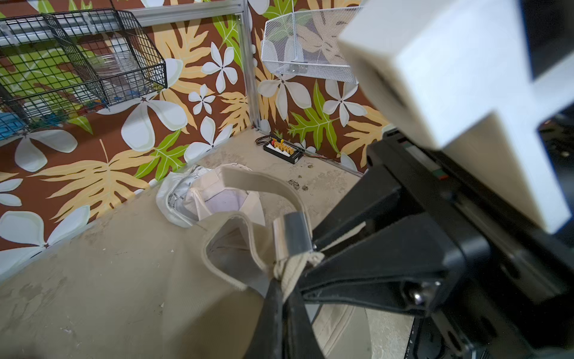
### How far is the surface at column 376, row 250 located from the surface at column 122, row 140, in inches?
26.6

### What margin of depth does the surface at column 116, row 159 have over the surface at column 376, row 250, in inches?
18.3

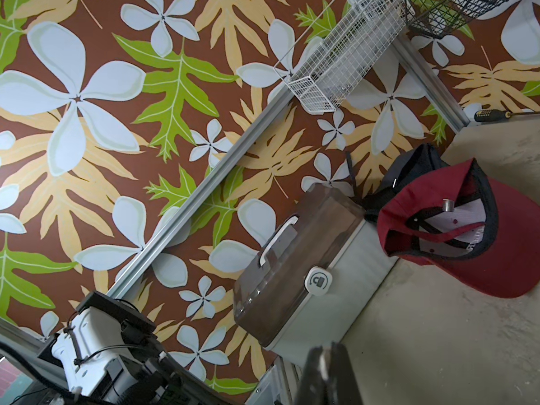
### How far is the surface at column 212, row 348 located from the surface at column 493, row 9, in inches?
35.9

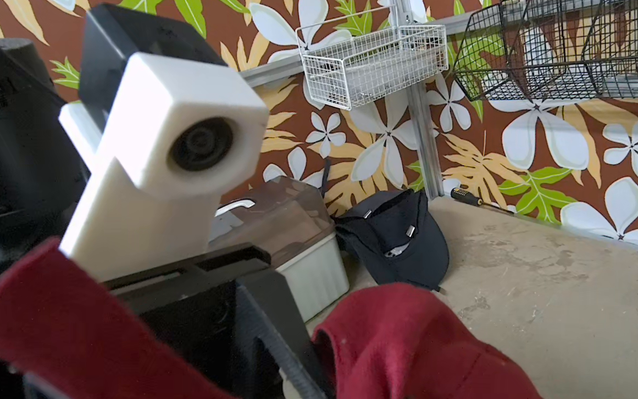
### How far is the surface at column 627, row 314 located from the surface at column 580, row 176, in inches?
10.6

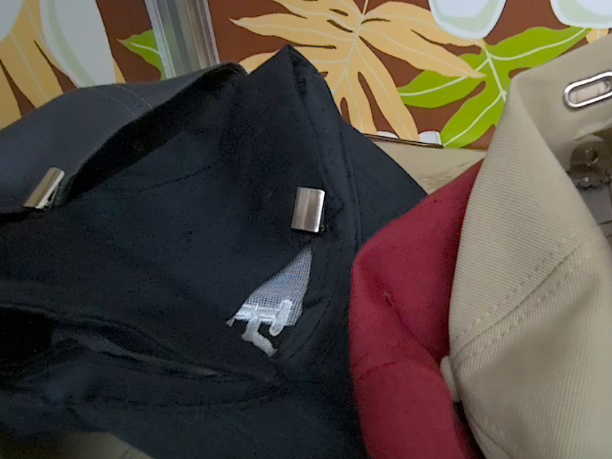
### How far is the surface at column 422, row 244 located from the surface at column 218, row 252, in inches?
5.0

